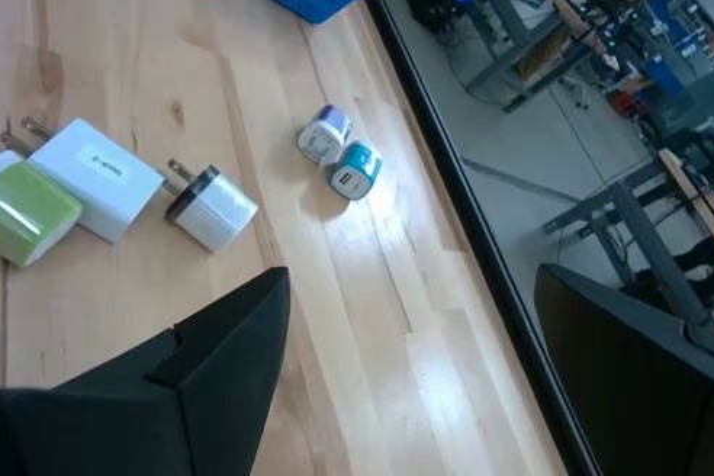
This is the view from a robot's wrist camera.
Question: Which side is the white plug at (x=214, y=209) on compared to the green charger at (x=3, y=202) in the image, right or left?
Answer: Right.

Question: In the picture, is the green charger at (x=3, y=202) further left or further right than the white charger at (x=113, y=183)?
Answer: Left.

